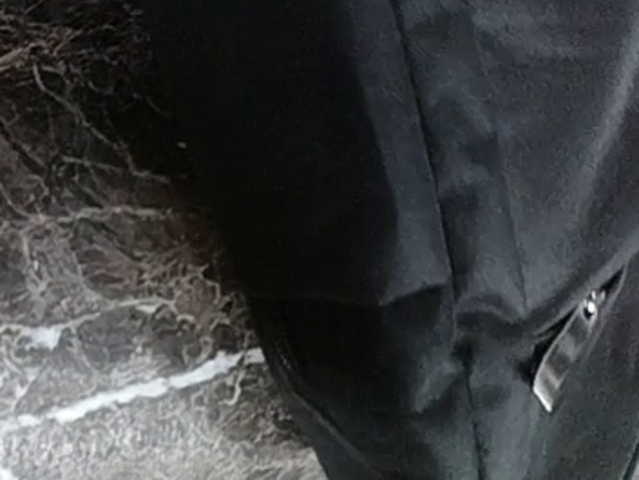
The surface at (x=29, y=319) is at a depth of 6.0 in.
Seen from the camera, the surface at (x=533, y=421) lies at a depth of 5.4 in.
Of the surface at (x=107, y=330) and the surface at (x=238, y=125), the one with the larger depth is the surface at (x=107, y=330).
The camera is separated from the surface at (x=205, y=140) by 5.2 in.
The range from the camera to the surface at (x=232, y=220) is 5.4 in.
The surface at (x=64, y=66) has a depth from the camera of 5.9 in.
